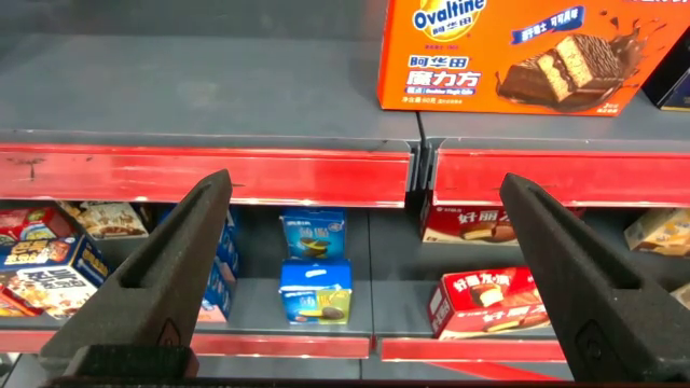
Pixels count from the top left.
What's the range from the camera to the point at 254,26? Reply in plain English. Measured from the camera, the point at 254,26 is 34.3 cm away.
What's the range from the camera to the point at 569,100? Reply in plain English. Measured from the camera, the point at 569,100 is 24.4 cm away.
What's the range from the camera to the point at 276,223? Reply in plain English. Measured from the camera, the point at 276,223 is 66.2 cm away.
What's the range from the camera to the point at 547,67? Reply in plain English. Measured from the camera, the point at 547,67 is 22.6 cm away.
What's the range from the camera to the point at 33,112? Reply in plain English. Measured from the camera, the point at 33,112 is 25.5 cm away.
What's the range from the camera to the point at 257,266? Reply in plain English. Measured from the camera, the point at 257,266 is 61.0 cm away.
